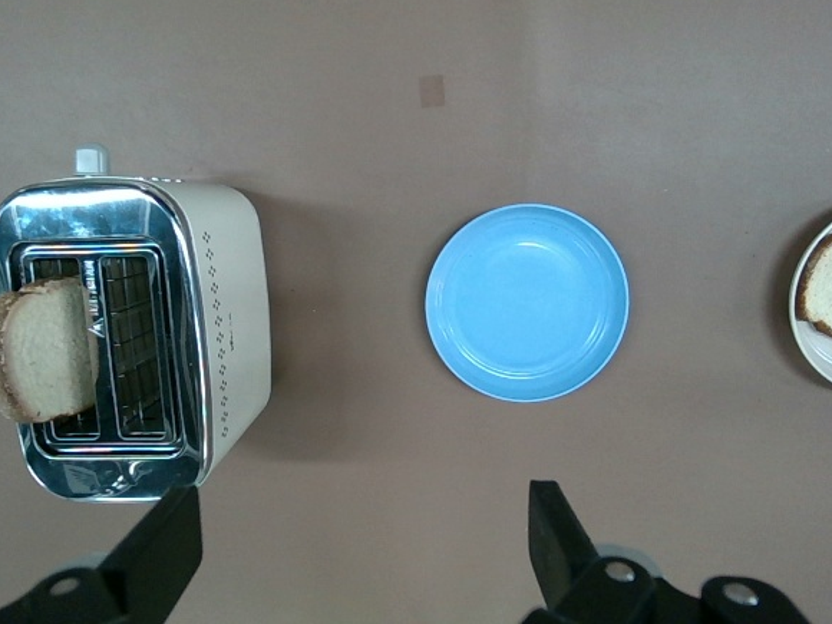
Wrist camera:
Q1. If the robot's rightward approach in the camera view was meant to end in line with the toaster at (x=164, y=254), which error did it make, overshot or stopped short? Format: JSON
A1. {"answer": "overshot"}

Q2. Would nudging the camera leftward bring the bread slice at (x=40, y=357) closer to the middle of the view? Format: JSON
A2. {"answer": "yes"}

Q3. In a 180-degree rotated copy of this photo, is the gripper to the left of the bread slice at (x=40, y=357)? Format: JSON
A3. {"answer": "yes"}

